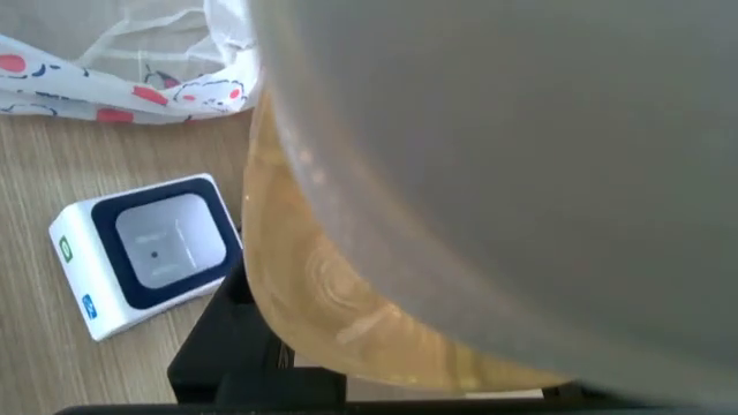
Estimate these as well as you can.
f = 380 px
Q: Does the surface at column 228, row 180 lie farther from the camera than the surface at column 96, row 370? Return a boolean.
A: True
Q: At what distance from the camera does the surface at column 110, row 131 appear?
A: Roughly 34.4 centimeters.
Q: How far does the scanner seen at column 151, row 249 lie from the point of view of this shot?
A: Roughly 28.1 centimeters.
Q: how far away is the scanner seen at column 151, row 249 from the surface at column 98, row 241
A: Roughly 3.4 centimeters.
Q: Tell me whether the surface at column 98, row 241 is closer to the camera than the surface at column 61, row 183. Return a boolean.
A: True
